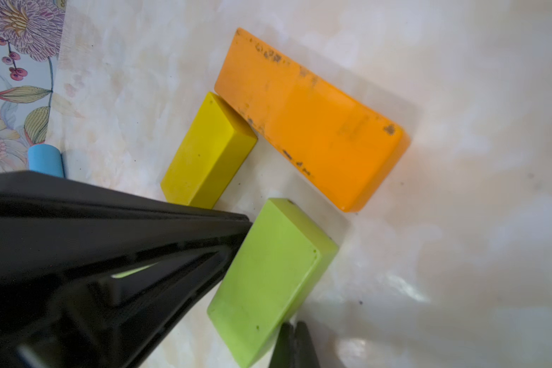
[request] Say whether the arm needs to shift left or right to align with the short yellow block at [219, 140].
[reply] left
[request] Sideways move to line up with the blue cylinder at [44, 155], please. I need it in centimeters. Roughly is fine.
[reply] left 32 cm
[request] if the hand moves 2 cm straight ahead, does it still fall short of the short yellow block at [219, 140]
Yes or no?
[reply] yes
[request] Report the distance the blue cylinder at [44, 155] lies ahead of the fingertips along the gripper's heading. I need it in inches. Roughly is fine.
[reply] 9 in
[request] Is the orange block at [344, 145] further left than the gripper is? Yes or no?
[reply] no
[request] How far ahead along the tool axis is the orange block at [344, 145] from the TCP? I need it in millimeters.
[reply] 13 mm
